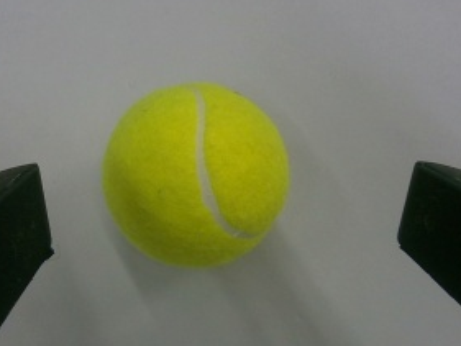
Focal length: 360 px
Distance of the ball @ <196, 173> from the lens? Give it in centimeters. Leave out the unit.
10
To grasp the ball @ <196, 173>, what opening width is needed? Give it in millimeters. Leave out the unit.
61
